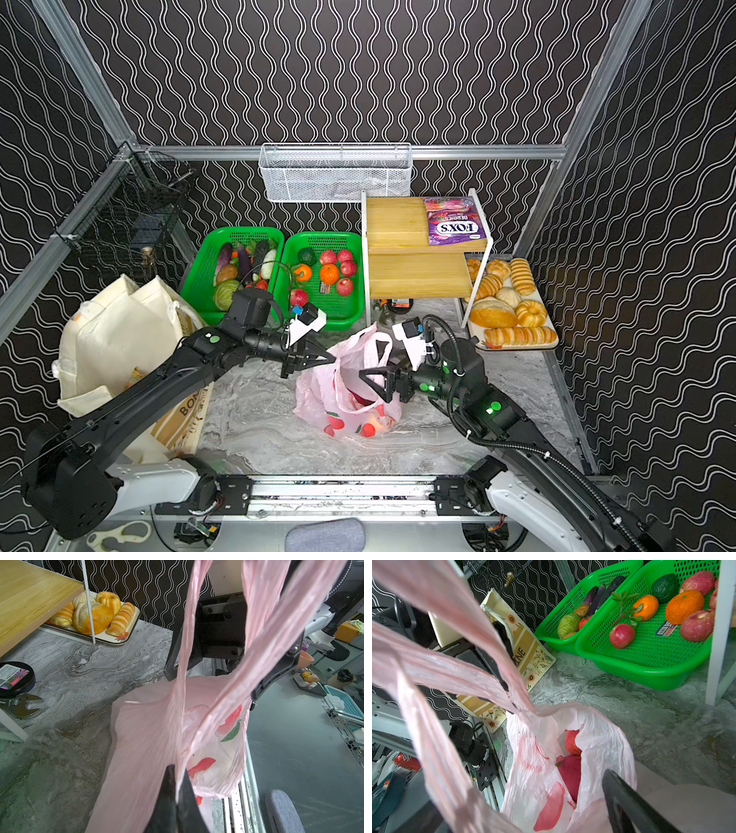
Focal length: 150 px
[request] Figure out whether the spot at (x=708, y=745) or the spot at (x=562, y=663) is nearer the camera.
[A] the spot at (x=562, y=663) [B] the spot at (x=708, y=745)
[reply] [B] the spot at (x=708, y=745)
[request] Of the spot at (x=477, y=715) and the spot at (x=705, y=771), which sits deeper in the scene?
[A] the spot at (x=705, y=771) [B] the spot at (x=477, y=715)
[reply] [B] the spot at (x=477, y=715)
[request] How far from the spot at (x=562, y=684) is the spot at (x=477, y=715)?
[A] 128 centimetres [B] 49 centimetres [C] 79 centimetres [D] 30 centimetres
[reply] [D] 30 centimetres
[request] What is the depth value of the spot at (x=447, y=789)?
[A] 2 centimetres [B] 7 centimetres [C] 4 centimetres
[reply] [B] 7 centimetres
